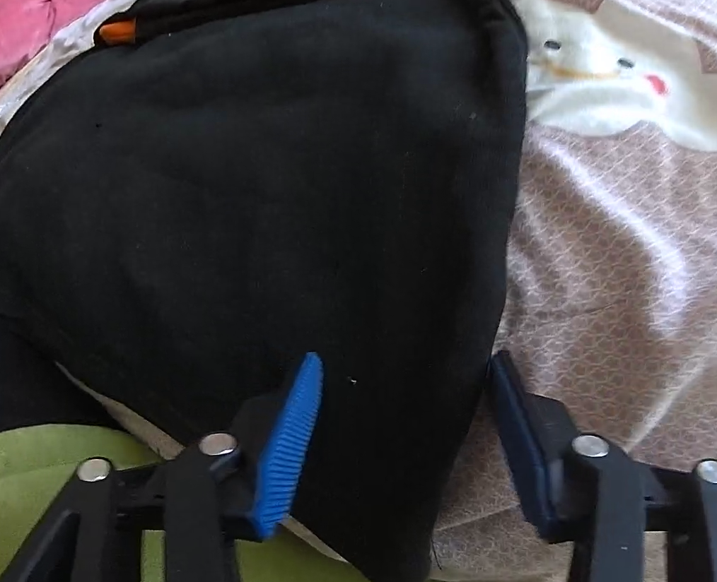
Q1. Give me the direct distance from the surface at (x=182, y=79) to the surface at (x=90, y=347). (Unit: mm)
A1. 153 millimetres.

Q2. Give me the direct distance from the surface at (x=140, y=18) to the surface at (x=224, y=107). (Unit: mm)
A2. 203 millimetres.

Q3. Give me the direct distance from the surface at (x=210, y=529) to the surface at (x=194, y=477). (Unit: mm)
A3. 14 millimetres.

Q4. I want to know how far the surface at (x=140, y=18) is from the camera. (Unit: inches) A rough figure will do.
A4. 11 inches.

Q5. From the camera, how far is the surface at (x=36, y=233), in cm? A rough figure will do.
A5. 21 centimetres.

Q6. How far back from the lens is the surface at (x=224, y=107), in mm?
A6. 193 millimetres.

